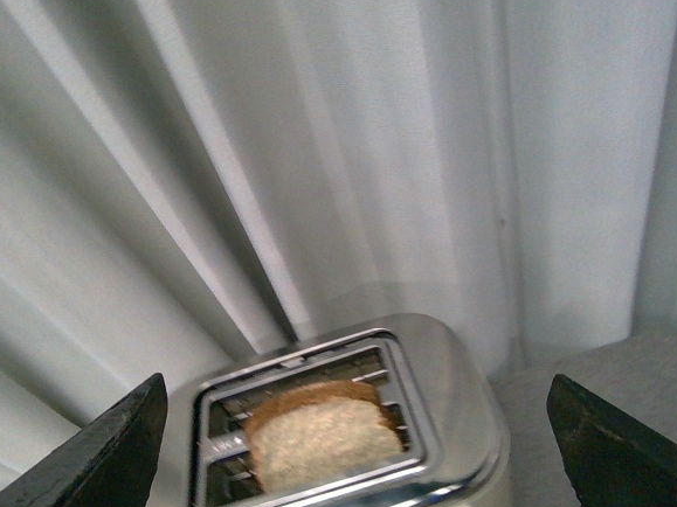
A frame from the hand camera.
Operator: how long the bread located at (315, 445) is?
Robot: 0.096 m.
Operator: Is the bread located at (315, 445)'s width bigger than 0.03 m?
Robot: Yes.
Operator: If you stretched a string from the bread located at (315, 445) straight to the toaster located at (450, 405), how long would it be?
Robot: 0.090 m.
